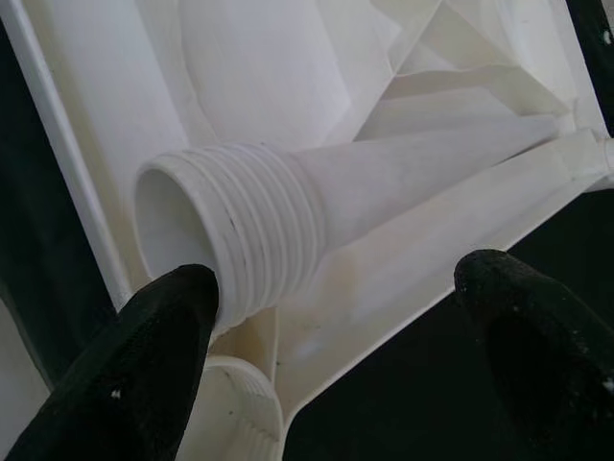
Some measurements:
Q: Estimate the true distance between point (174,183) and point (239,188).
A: Best guess: 1.5 centimeters.
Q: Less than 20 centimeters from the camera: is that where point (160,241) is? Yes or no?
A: yes
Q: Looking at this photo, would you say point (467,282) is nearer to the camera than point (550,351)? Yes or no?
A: no
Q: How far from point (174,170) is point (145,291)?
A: About 2.7 centimeters apart.
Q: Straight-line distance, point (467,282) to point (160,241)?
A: roughly 7.8 centimeters
